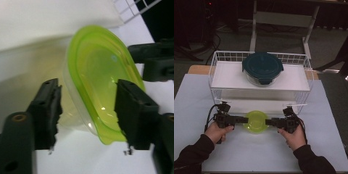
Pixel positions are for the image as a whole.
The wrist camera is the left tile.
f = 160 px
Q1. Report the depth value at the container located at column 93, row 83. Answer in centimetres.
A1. It's roughly 11 cm from the lens.

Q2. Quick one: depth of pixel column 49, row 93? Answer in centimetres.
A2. 9 cm.

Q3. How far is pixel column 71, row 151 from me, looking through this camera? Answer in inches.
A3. About 6 in from the camera.

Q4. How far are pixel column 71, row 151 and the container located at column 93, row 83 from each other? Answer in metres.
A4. About 0.08 m.

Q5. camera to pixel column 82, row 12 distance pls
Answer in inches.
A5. Its depth is about 9 in.

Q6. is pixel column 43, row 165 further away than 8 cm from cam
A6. yes

